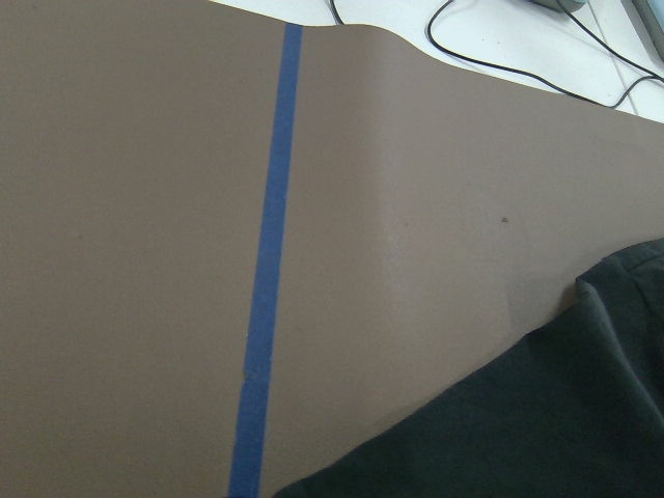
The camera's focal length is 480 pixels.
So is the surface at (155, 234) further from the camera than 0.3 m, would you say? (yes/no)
No

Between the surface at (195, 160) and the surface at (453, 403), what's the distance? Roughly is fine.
0.15 m

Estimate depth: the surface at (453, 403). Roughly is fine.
0.19 m

